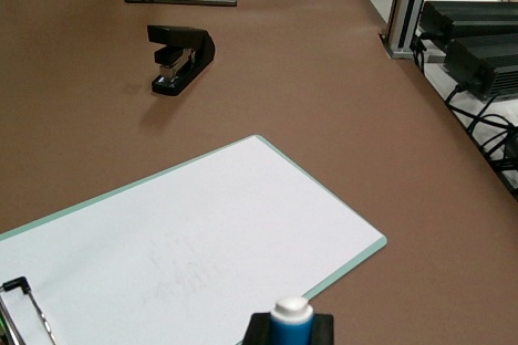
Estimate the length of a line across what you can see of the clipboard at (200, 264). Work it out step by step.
Physical size ≈ 30.2 cm
Edges: (22, 335), (348, 206)
Size in the image = √((348 − 22)² + (335 − 206)²) = 351 px
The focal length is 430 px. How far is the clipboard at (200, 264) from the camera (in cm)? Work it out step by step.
Depth = focal length × physical size / size in the image = 430 × 30.2 / 351 = 37.0 cm
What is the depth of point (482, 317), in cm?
37.7
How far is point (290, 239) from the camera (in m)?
0.417
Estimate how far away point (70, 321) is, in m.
0.326
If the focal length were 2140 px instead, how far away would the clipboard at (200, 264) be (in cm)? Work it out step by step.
Depth = focal length × physical size / size in the image = 2140 × 30.2 / 351 = 184.1 cm
